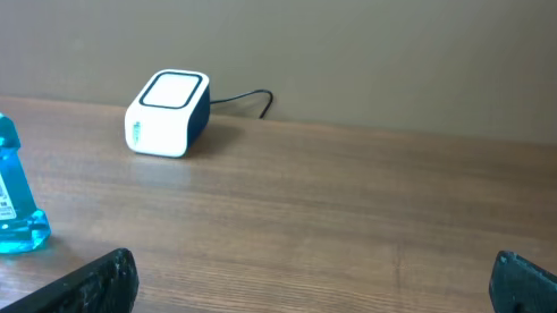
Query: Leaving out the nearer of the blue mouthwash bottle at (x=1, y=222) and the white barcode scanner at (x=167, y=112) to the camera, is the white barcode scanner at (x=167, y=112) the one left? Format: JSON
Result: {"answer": "yes"}
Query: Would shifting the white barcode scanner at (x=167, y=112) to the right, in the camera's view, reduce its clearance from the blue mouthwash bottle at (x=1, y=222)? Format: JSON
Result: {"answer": "no"}
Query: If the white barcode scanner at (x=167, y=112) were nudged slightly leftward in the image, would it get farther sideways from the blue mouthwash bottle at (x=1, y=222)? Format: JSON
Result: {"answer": "no"}
